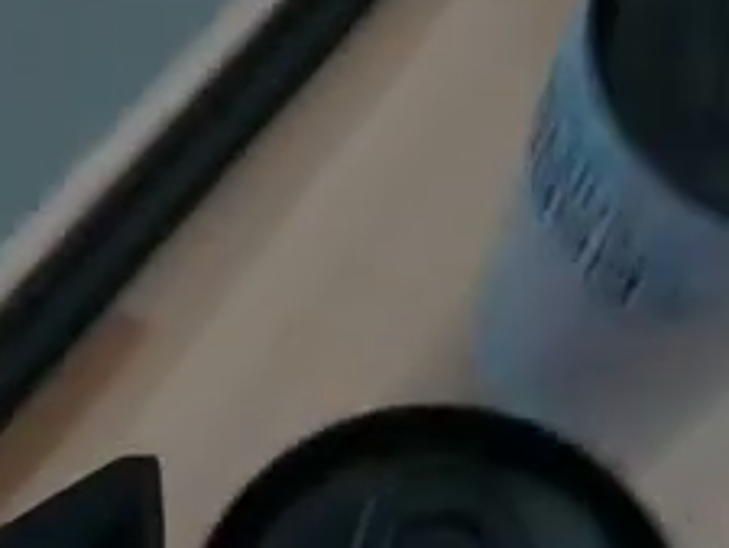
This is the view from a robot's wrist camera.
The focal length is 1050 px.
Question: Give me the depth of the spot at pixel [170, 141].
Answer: 335 mm

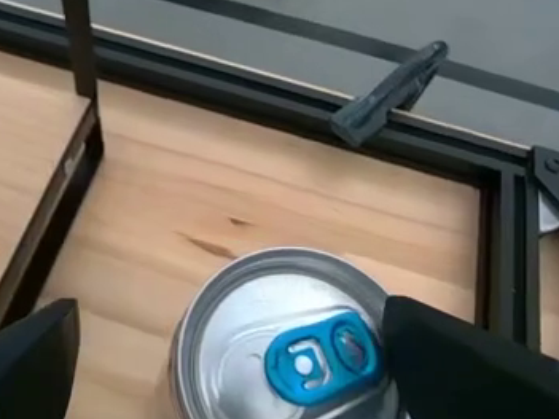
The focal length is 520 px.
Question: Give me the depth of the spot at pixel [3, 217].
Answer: 195 mm

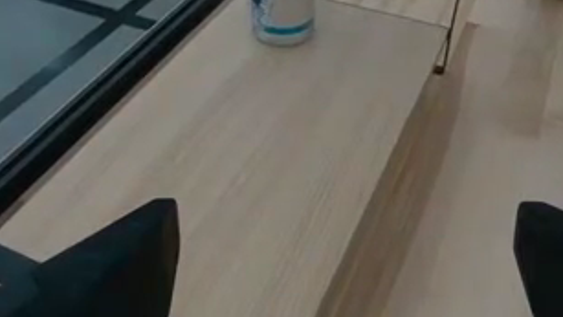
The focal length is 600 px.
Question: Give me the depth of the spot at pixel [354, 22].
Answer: 520 mm

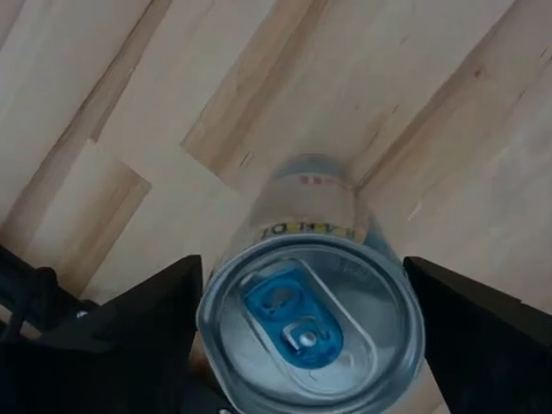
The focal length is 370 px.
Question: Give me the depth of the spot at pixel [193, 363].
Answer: 252 mm

